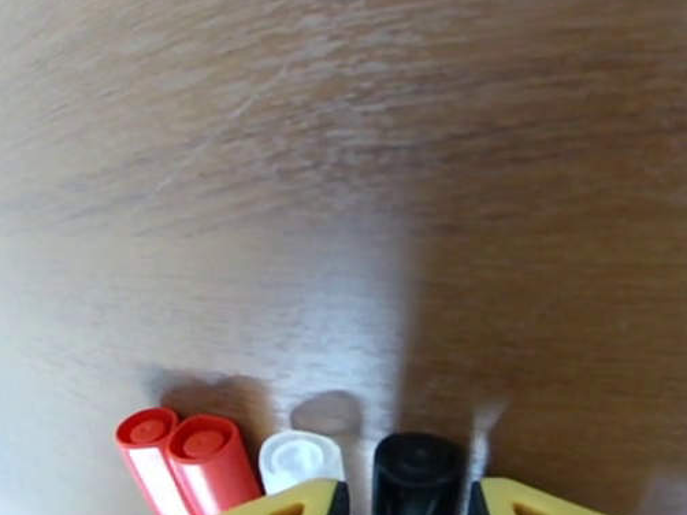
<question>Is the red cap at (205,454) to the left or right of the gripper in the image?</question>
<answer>left</answer>
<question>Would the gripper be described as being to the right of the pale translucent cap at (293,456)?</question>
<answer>Yes.</answer>
